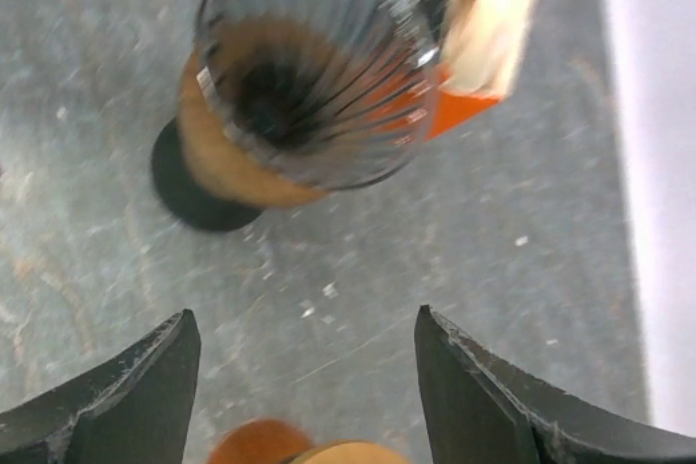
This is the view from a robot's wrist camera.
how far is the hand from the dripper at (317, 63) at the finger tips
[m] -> 0.182 metres
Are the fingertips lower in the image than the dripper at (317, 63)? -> yes
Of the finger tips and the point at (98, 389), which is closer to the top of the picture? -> the finger tips
